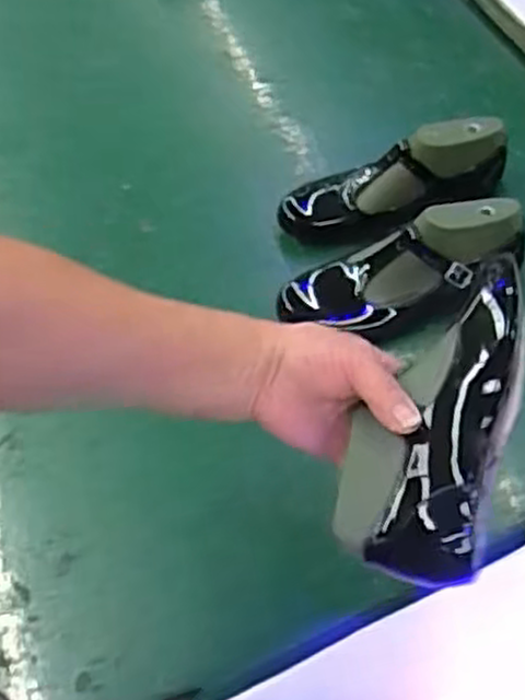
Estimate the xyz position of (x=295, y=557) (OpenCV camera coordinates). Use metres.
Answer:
(0.029, 0.167, 0.702)

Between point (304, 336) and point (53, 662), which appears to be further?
point (53, 662)

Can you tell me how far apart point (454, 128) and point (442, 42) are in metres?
0.27

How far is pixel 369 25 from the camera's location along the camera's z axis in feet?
3.49

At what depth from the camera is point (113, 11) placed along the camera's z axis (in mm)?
1123

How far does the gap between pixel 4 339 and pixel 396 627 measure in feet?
1.16

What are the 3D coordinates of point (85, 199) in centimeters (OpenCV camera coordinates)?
(-19.0, -16.4, 92.5)

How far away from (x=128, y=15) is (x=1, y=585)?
749 millimetres

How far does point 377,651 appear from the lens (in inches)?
24.09

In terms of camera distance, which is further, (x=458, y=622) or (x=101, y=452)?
(x=101, y=452)

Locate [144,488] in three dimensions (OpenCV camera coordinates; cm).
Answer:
(-9.8, 11.6, 74.1)

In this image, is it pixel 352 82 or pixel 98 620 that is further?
pixel 352 82

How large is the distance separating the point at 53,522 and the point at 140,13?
70.3 cm

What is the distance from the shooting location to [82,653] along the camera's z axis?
681mm

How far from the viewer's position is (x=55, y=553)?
0.73 meters

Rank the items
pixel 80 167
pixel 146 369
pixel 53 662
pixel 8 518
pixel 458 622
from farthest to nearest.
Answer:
1. pixel 80 167
2. pixel 8 518
3. pixel 53 662
4. pixel 458 622
5. pixel 146 369

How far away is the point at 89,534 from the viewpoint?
2.399 ft

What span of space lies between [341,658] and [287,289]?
34.1 cm

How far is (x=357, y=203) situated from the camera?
84.8cm

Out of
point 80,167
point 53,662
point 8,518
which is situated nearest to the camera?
point 53,662

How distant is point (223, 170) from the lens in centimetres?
94.3

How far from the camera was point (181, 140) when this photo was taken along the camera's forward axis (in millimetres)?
976

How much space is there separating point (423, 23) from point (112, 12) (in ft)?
1.38
